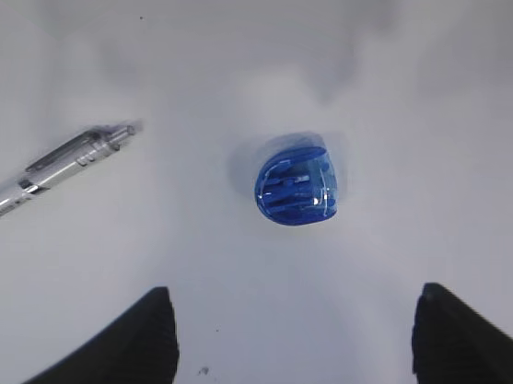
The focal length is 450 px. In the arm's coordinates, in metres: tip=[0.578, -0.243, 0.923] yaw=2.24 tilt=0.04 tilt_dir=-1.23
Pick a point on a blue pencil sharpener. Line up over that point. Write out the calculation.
Blue pencil sharpener: pixel (297, 189)
Spot straight below the gripper: (297, 166)
Gap right in the picture: about 0.001 m
Gap up in the picture: about -0.011 m
Picture right, in the arm's axes = (cos(yaw), sin(yaw)) = (cos(2.24), sin(2.24)) = (-0.620, 0.784)
Picture up, in the arm's axes = (-sin(yaw), cos(yaw)) = (-0.784, -0.620)
Move = gap right * picture right + gap up * picture up = 0.001 * (-0.620, 0.784) + (-0.011) * (-0.784, -0.620) = (0.008, 0.008) m
Goal = tip + move = (0.578, -0.243) + (0.008, 0.008) = (0.586, -0.235) m
Distance to move = sqrt(0.008^2 + 0.008^2) = 0.011 m
Lined up before the move (within 0.02 m)? 0.011 < 0.02, so yes
